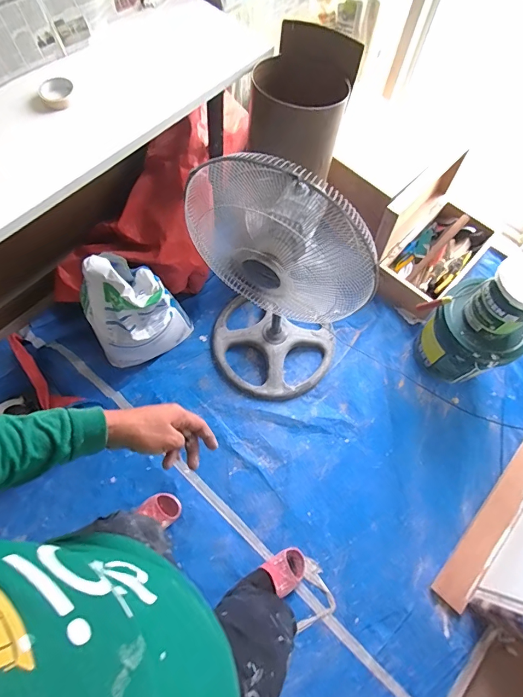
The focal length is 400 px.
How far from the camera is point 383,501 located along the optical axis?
1.407 m

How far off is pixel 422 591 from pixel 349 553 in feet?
0.847

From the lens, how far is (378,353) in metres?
1.624

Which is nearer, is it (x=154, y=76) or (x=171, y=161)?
(x=154, y=76)

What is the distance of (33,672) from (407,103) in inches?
80.98

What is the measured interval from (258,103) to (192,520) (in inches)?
51.09

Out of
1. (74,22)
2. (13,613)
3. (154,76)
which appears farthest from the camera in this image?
(154,76)

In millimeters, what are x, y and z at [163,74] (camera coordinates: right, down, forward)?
(-313, -879, 1281)

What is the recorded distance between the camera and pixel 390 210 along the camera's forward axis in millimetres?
1380

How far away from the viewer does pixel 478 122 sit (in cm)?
169.2

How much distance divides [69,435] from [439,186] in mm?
1752

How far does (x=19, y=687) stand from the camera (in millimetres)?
175

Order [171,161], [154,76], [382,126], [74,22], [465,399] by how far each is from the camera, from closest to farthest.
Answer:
[74,22], [154,76], [171,161], [465,399], [382,126]

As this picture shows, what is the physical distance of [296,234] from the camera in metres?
0.893

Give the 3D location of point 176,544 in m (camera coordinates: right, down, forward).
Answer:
(-0.278, 0.644, 1.312)

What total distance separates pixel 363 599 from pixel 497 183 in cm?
176.6

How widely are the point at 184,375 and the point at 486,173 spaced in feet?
5.155

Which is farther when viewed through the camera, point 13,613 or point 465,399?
point 465,399

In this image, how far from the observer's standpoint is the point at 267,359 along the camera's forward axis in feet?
5.072

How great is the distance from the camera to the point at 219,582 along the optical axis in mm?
1258

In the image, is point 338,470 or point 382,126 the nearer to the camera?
point 338,470

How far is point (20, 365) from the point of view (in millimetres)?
1429

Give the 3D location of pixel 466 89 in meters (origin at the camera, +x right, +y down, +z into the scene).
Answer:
(0.837, -1.058, 1.631)
